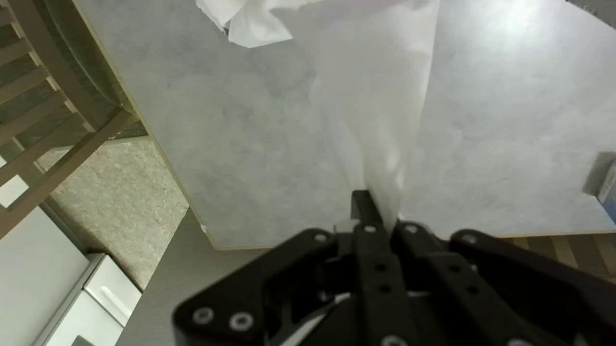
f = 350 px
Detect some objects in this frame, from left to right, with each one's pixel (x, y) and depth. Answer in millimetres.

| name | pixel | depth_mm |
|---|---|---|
| brown wooden chair | [35, 41] | 752 |
| white appliance | [96, 312] | 2191 |

